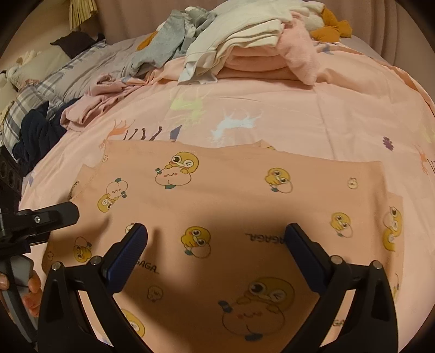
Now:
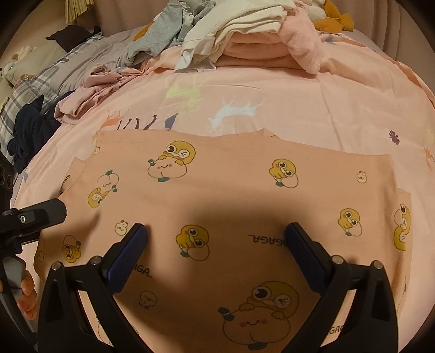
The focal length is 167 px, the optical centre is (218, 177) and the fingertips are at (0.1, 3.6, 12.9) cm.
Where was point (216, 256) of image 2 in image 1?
[217, 254]
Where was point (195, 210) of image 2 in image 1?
[199, 213]
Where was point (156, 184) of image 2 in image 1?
[163, 190]
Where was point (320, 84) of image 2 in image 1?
[316, 95]
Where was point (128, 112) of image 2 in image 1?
[134, 122]
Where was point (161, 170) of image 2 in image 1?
[167, 178]
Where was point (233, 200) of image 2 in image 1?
[233, 204]
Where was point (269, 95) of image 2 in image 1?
[267, 108]
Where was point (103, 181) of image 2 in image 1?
[113, 187]
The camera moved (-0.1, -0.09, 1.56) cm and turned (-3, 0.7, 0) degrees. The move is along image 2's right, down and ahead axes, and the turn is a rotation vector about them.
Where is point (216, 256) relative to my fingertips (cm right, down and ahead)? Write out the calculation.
In image 1: (217, 254)
Lens distortion: small
Corrected for the turn = (217, 254) rotated by (3, -0.7, 0) degrees = (215, 244)
Disparity in y = 244 - 256 = -12 px
Pixels from centre = 244 - 177 = 67 px
Depth = (focal length * move down - pixels from centre * move ahead) / disparity = (167 * (-0.09) - 67 * 1.56) / (-12) = (-15.03 - 104.52) / (-12) = -119.55 / (-12) = 10.0 cm
Right of the camera ≈ -0.1 cm
Down from the camera ≈ 5.1 cm
Offset = (right, down, depth) - fingertips = (-0.1, 5.1, 10.0) - (0.1, 3.6, 12.9) = (-0.2, 1.5, -2.9) cm
Is that point where the fingertips would close? maybe
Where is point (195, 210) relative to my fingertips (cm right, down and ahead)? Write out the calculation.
In image 1: (199, 213)
Lens distortion: small
Corrected for the turn = (199, 213) rotated by (3, -0.7, 0) degrees = (197, 204)
Disparity in y = 204 - 210 = -6 px, too small to triangulate
Estimated depth ≈ 11.9 cm
Right of the camera = (x - centre x) * depth / focal length = (195 - 218) * 11.9 / 167 = -1.6 cm
Down from the camera = (y - centre y) * depth / focal length = (210 - 177) * 11.9 / 167 = 2.4 cm
Offset = (right, down, depth) - fingertips = (-1.6, 2.4, 11.9) - (0.1, 3.6, 12.9) = (-1.7, -1.2, -1.0) cm
Is that point where the fingertips would close? maybe
